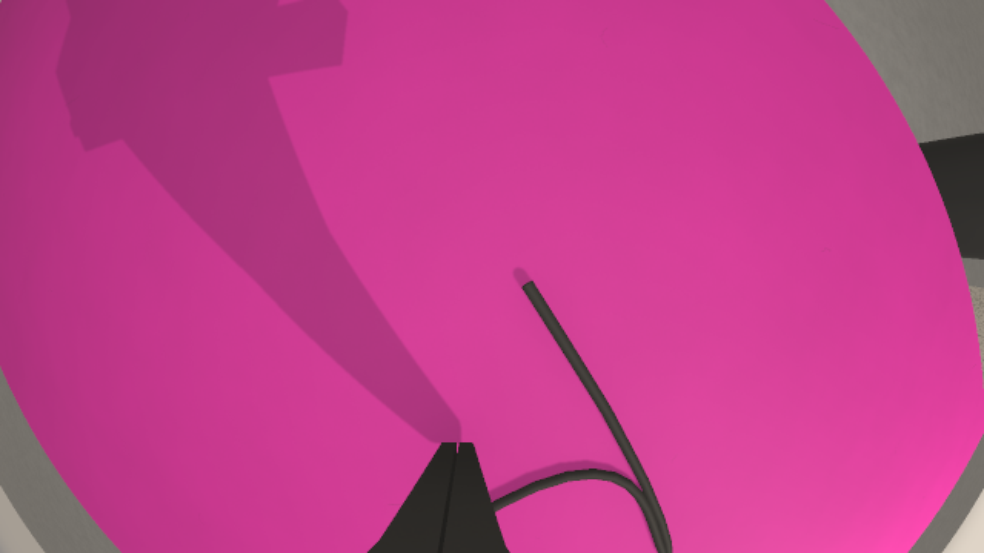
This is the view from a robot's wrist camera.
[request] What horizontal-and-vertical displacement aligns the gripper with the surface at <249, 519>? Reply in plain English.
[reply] The sideways and vertical offset from the gripper's axis to the surface at <249, 519> is 9.3 centimeters to the left and 5.0 centimeters down.
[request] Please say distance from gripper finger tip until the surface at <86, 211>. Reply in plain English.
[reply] The surface at <86, 211> sits 19.6 centimeters from the gripper's fingertips.
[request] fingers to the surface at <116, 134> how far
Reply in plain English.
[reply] The gap between the jaw tips and the surface at <116, 134> is about 19.3 centimeters.
